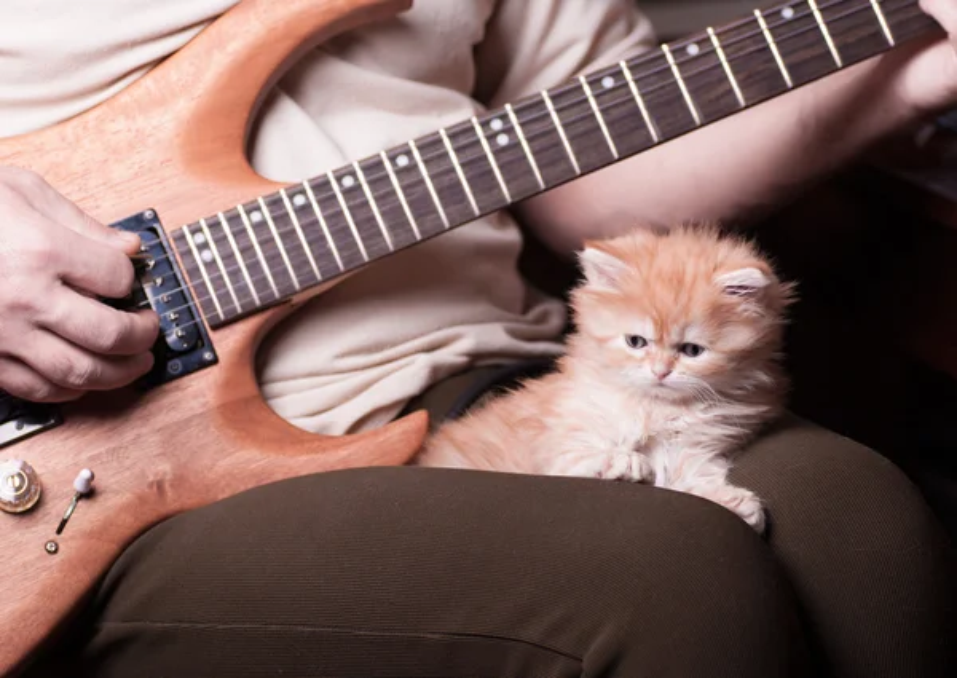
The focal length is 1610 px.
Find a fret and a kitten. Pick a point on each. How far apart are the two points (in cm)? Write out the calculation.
Fret: pixel (251, 259), depth ≈ 87.1 cm
Kitten: pixel (646, 374), depth ≈ 84.4 cm
Offset in the image plane ≈ 22.1 cm
Depth offset = 87.1 - 84.4 = 2.7 cm
Straight-line distance = √(offset in the image plane² + depth offset²) = √(22.1² + 2.7²) = 22.3 cm
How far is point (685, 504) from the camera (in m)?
0.76
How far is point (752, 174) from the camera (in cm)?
94.6
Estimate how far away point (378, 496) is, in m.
0.79
